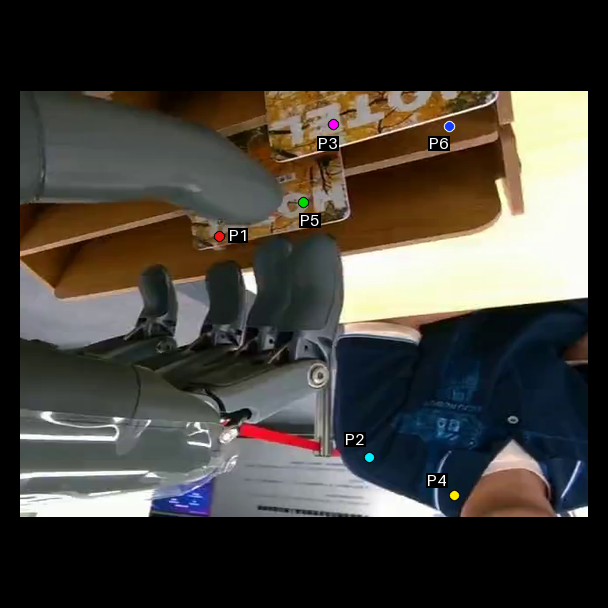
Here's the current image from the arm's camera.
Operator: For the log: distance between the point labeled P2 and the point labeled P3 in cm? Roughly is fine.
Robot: 66 centimetres
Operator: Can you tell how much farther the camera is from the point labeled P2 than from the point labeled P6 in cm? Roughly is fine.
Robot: 56 centimetres
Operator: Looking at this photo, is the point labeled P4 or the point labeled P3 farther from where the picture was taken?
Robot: the point labeled P4
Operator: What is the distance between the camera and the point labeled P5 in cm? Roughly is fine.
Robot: 13 centimetres
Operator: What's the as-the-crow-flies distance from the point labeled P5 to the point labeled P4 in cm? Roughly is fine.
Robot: 64 centimetres
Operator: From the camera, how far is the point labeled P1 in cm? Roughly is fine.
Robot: 14 centimetres
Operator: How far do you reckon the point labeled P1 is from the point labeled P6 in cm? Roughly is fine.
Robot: 8 centimetres
